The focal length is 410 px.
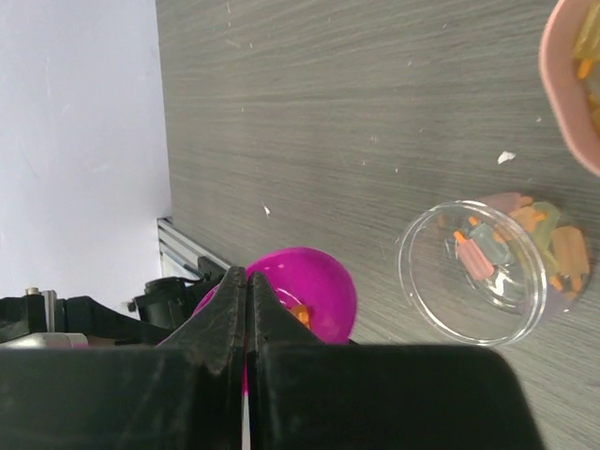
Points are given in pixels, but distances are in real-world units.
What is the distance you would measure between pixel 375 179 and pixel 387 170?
0.052 ft

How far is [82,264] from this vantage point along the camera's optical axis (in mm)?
741

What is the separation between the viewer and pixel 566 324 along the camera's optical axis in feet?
0.831

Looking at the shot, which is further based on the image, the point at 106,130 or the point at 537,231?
the point at 106,130

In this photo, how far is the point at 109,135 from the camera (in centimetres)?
71.5

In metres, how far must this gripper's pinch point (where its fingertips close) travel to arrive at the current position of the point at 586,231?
0.198

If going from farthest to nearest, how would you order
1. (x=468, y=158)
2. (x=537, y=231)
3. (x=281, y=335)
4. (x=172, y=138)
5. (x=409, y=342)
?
(x=172, y=138), (x=409, y=342), (x=468, y=158), (x=537, y=231), (x=281, y=335)

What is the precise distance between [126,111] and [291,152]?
449mm

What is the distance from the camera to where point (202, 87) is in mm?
567

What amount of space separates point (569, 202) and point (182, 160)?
0.558 m

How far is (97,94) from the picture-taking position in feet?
2.244

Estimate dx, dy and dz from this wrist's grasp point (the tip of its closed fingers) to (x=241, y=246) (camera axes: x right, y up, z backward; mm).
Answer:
(-62, -9, -406)

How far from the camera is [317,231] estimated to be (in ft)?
1.378

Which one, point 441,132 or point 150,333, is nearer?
point 150,333

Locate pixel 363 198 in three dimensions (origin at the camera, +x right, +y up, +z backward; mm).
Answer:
(54, 23, -362)

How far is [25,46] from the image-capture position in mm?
599

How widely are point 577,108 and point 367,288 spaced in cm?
21.9

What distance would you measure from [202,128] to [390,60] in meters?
0.344

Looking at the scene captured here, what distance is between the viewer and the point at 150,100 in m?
0.748

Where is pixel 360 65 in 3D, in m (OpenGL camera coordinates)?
(0.049, 0.131, -0.340)

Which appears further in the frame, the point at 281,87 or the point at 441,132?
the point at 281,87

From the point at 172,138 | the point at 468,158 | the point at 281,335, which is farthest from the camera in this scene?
the point at 172,138

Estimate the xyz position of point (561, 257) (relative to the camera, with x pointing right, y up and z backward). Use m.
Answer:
(0.145, -0.018, -0.241)

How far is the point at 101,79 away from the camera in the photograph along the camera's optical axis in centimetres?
68.4

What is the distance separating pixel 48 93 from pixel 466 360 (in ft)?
2.545

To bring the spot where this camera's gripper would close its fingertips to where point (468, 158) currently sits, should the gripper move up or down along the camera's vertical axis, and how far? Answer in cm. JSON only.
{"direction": "up", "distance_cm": 6.4}

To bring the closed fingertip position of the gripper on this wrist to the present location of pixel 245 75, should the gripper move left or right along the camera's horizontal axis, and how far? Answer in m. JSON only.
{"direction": "left", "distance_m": 0.046}
